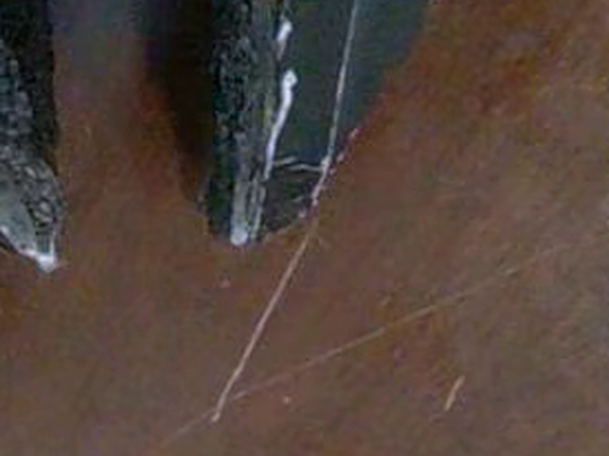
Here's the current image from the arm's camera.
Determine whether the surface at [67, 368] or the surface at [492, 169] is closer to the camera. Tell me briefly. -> Closer: the surface at [492, 169]
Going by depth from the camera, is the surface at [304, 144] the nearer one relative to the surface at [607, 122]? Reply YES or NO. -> YES.
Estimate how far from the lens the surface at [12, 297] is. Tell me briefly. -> Its depth is about 14.2 centimetres.
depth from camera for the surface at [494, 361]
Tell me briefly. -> Maybe 12.6 centimetres.
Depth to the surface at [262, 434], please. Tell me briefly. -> Estimated at 13.6 centimetres.
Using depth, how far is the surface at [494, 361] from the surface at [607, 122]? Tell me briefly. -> I get 3.5 centimetres.
